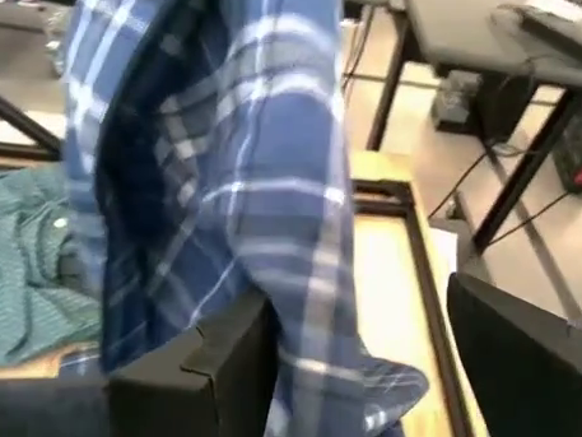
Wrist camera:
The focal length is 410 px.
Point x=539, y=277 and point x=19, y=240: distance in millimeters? 1768 mm
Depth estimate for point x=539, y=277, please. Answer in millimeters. 1635 mm
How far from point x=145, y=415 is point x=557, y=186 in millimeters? 2498 mm
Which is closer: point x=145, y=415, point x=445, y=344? point x=145, y=415
